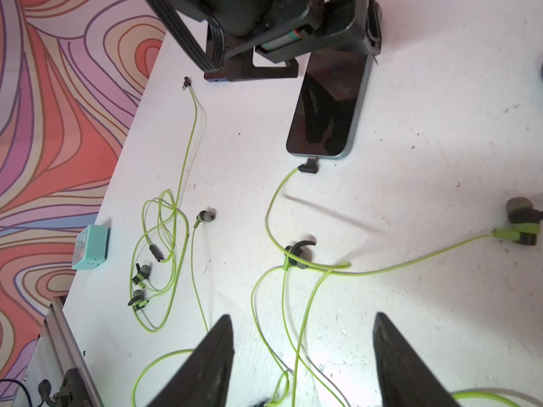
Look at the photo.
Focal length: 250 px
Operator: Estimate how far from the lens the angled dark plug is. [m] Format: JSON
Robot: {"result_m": 0.237}
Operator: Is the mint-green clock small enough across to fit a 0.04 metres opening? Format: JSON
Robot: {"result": false}
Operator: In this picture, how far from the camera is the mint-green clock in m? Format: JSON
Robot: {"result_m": 0.420}
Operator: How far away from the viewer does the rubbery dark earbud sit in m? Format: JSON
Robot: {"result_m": 0.215}
